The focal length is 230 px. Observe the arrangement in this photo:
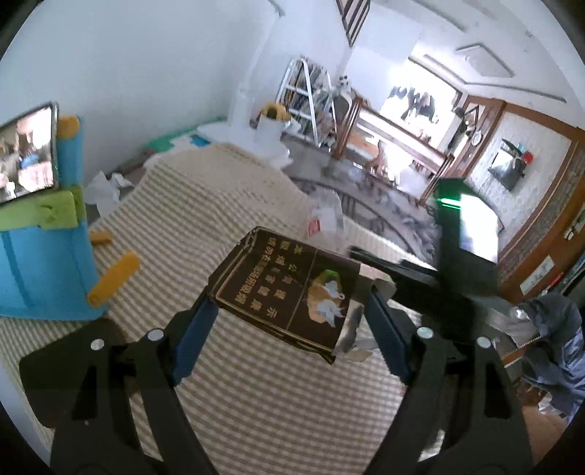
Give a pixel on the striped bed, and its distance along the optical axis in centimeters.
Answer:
[256, 395], 17.4 centimeters

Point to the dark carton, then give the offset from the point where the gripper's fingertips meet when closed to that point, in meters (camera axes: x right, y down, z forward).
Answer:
(283, 289), offset (-0.003, -0.007, -0.027)

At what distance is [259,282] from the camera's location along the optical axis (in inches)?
4.09

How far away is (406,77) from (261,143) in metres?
5.146

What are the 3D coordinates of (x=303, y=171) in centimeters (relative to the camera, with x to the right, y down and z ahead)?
(2.8, -14.2, 54.0)

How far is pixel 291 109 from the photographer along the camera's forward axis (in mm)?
1016

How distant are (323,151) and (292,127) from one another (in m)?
0.420

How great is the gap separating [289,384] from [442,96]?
5.792 meters

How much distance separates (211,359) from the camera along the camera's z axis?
0.186 metres

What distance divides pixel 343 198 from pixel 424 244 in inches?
9.37

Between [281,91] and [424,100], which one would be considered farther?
[424,100]

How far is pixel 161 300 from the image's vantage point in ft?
0.682

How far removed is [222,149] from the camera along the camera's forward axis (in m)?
0.418

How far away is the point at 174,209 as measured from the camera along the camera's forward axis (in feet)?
0.963

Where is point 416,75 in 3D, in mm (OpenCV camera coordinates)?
(2748, -3399, 3517)

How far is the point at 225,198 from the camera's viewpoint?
1.043 ft

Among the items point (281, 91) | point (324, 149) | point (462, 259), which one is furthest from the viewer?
point (281, 91)

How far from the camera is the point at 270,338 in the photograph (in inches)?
8.85

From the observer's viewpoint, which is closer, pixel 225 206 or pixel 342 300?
pixel 342 300
